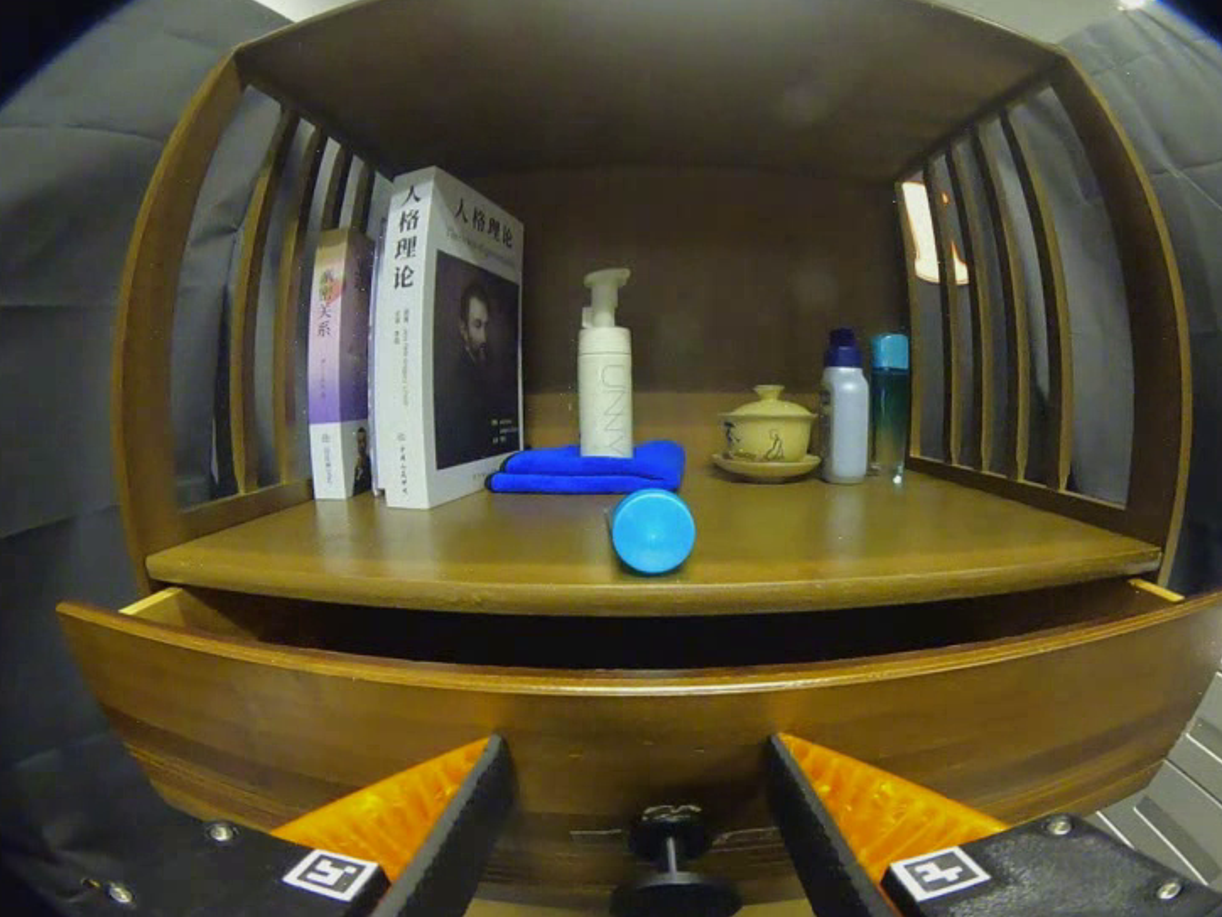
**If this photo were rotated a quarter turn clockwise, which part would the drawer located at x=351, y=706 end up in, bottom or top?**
top

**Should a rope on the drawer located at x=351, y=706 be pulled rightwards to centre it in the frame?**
yes

